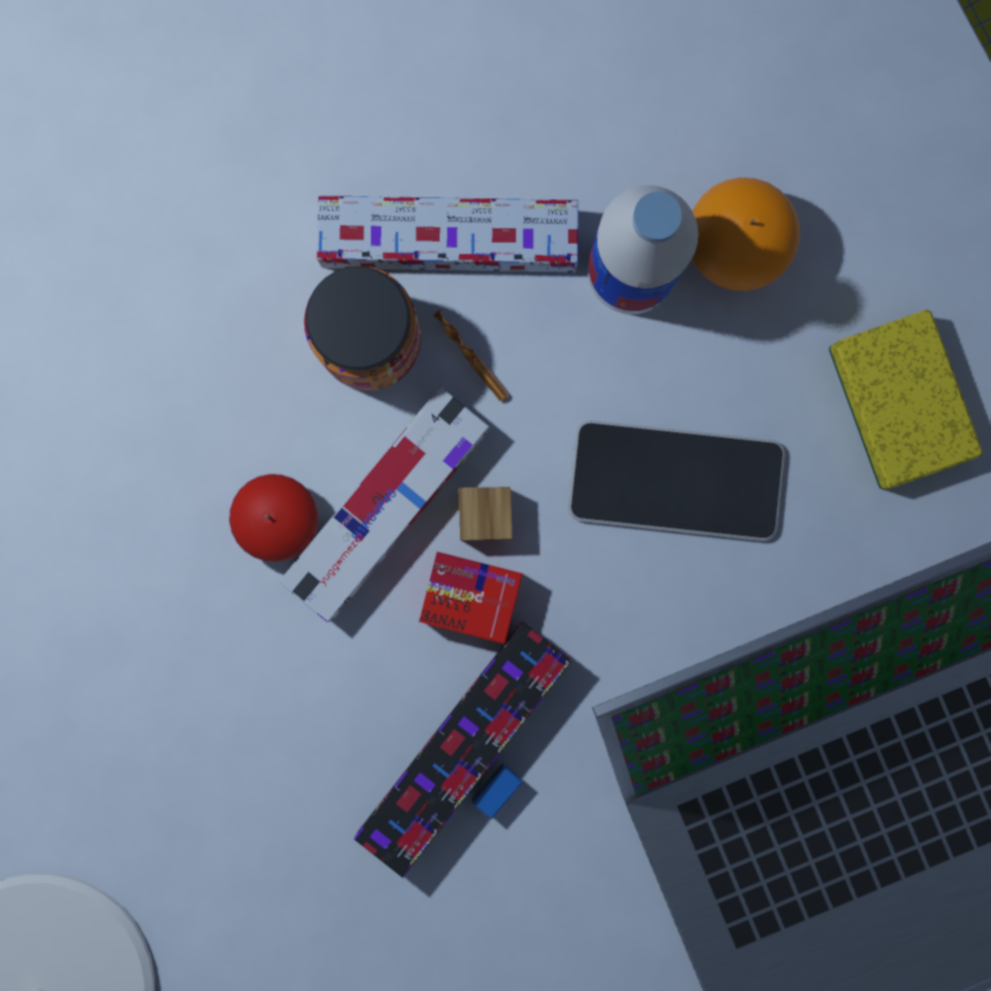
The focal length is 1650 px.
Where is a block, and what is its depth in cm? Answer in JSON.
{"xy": [496, 791], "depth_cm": 119.1}
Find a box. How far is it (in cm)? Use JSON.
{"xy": [447, 233], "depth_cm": 119.3}
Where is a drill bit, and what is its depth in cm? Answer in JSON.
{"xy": [473, 359], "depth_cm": 122.0}
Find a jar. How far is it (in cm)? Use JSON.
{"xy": [363, 327], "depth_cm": 111.7}
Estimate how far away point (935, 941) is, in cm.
119.7
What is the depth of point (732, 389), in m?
1.226
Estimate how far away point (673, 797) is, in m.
1.201
